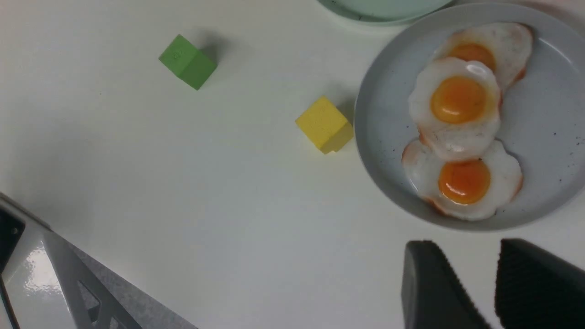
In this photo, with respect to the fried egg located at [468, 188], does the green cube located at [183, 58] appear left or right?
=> left
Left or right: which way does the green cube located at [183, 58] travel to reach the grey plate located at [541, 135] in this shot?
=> right
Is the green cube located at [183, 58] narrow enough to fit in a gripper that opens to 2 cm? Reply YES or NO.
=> NO
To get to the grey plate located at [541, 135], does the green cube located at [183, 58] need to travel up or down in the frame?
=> down
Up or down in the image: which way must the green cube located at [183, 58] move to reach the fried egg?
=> down
